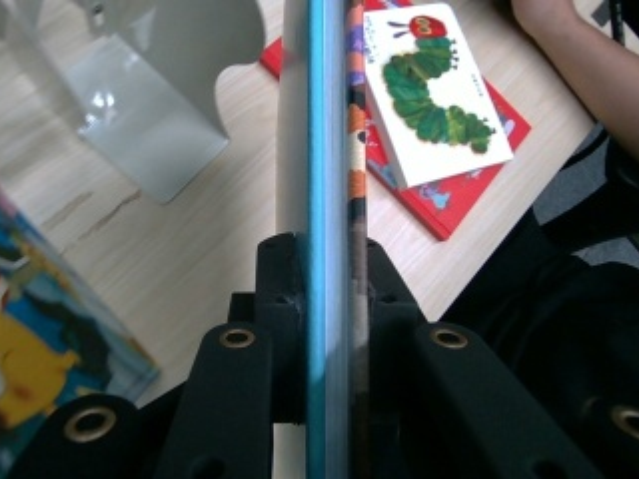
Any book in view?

yes

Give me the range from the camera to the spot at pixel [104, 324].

30.3 centimeters

